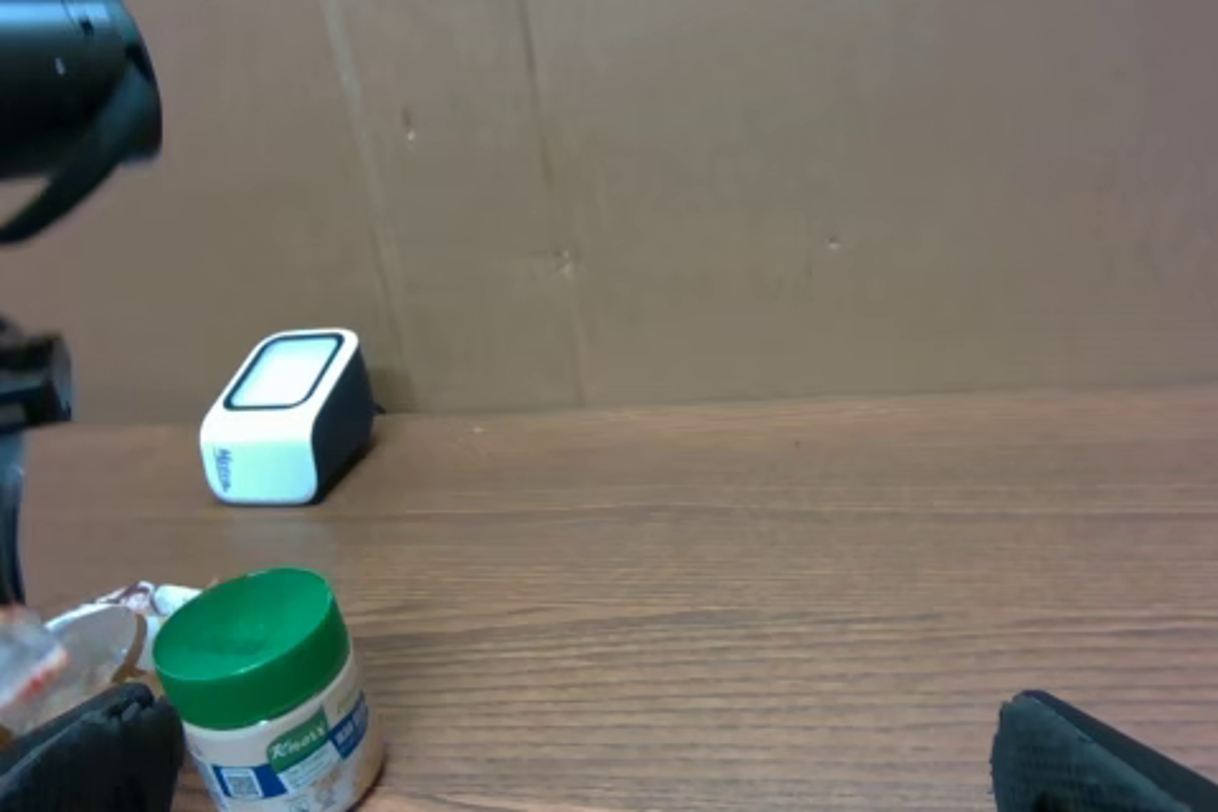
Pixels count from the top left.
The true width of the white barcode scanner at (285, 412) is 11.8 cm.
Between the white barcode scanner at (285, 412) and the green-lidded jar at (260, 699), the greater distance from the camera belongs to the white barcode scanner.
